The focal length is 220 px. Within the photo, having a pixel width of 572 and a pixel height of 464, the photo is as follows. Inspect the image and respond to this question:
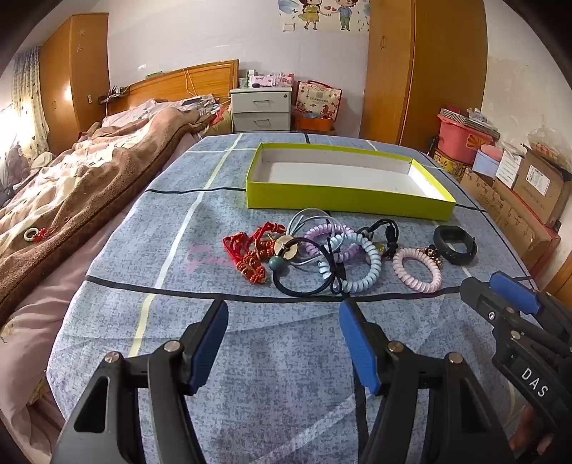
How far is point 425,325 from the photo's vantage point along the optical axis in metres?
0.14

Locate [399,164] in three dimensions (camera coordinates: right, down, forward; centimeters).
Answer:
(21.0, -14.7, 33.8)

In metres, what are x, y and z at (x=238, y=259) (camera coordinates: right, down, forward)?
(-0.038, 0.012, 0.188)

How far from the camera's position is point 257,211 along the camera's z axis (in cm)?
24.2

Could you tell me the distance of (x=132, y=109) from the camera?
51.25 inches

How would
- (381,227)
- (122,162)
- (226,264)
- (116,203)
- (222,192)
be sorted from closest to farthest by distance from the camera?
1. (226,264)
2. (381,227)
3. (222,192)
4. (116,203)
5. (122,162)

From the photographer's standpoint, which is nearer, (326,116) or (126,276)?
(126,276)

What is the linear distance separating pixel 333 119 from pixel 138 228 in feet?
5.64

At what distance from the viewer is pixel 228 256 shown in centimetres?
19.6

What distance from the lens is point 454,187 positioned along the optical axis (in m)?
0.33

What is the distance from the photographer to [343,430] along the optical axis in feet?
0.30

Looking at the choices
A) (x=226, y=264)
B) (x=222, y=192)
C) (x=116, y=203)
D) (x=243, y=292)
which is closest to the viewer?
(x=243, y=292)

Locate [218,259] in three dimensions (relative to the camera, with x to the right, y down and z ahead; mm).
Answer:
(-57, 12, 190)

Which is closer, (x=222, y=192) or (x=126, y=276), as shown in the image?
(x=126, y=276)

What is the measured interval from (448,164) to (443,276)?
1078 mm

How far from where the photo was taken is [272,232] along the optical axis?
8.13 inches

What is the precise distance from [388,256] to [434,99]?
1202 mm

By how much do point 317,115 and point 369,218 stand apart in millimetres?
1594

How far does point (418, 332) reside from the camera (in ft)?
0.44

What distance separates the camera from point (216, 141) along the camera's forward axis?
445 mm

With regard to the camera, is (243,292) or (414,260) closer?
(243,292)

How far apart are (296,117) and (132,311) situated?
167.6 cm

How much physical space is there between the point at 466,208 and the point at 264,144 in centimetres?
36.5
